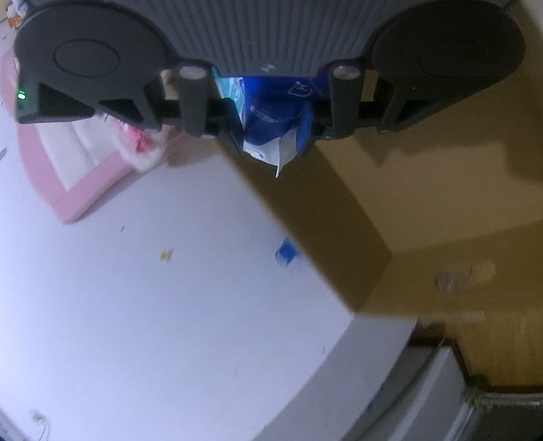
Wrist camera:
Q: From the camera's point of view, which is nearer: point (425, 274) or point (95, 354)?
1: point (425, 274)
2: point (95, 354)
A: 1
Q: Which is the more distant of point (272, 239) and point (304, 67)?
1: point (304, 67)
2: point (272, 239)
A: 2
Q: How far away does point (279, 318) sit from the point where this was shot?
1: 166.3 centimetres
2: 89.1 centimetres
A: 2
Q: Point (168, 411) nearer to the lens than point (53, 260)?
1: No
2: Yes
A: 2
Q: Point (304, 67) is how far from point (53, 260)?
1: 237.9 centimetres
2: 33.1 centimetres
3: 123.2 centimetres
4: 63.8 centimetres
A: 3
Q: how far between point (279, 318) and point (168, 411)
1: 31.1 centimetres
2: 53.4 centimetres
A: 2
